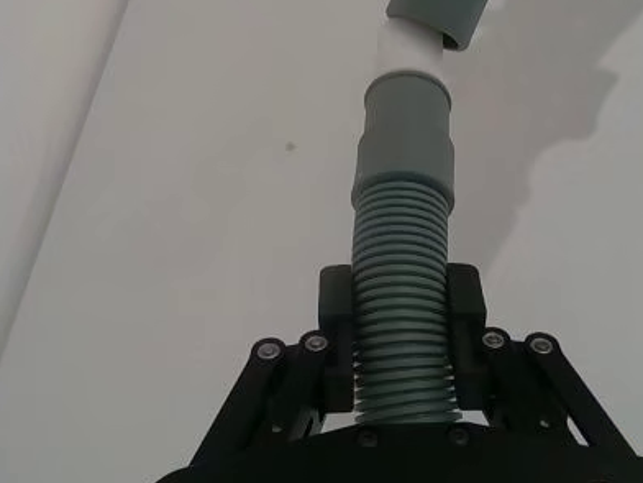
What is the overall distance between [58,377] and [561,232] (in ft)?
0.732

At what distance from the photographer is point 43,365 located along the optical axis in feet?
0.993

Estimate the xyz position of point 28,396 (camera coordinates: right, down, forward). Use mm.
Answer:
(-128, 68, 297)

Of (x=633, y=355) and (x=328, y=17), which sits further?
(x=328, y=17)

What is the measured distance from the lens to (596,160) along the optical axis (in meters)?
0.231

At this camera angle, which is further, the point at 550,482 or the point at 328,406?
the point at 328,406

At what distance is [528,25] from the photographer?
252 mm

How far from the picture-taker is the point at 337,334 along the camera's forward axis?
142 mm

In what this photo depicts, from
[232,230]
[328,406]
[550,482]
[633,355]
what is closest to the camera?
[550,482]

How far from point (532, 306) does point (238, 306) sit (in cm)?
12.2

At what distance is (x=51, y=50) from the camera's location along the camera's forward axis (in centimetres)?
36.9

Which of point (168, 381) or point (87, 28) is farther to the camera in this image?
point (87, 28)

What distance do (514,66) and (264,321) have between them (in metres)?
0.144

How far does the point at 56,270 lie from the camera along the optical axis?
1.068 ft

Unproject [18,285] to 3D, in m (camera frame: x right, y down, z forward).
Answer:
(-0.154, 0.022, 0.344)

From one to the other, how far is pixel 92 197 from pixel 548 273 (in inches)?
8.96

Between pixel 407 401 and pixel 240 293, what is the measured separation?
0.156 meters

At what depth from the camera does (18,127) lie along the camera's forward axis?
0.354 m

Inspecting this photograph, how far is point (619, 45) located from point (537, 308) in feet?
0.351

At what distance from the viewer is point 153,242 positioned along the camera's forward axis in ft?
1.016

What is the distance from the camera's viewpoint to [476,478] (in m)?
0.096

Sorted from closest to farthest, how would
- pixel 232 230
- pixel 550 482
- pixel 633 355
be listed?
pixel 550 482, pixel 633 355, pixel 232 230

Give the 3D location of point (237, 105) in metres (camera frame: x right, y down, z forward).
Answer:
(-0.040, -0.066, 0.315)
